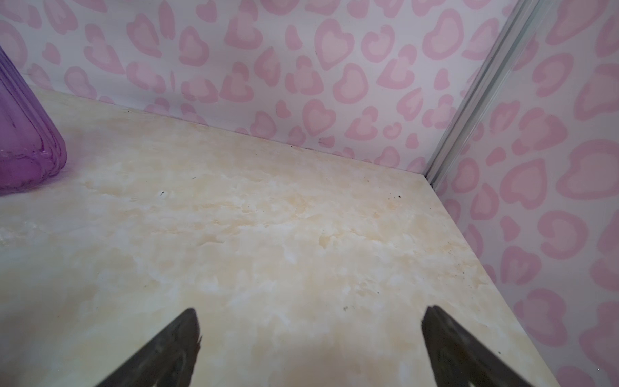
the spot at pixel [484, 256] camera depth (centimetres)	39.9
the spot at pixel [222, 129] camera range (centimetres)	51.4
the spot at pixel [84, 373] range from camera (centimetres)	15.9
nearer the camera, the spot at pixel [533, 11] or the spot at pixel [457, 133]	spot at pixel [533, 11]
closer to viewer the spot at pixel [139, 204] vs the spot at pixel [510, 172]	spot at pixel [139, 204]
